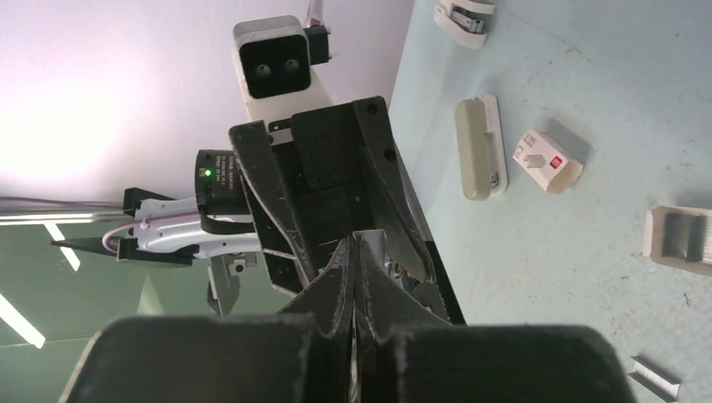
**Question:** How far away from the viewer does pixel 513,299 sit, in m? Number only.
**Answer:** 0.358

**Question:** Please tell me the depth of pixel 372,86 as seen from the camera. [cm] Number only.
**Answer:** 77.1

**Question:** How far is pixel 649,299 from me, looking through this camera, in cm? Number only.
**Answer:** 22.6

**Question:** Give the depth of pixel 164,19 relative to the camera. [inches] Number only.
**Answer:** 24.0

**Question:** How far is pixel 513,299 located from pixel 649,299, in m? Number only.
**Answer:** 0.140

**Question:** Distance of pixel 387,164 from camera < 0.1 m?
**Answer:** No.

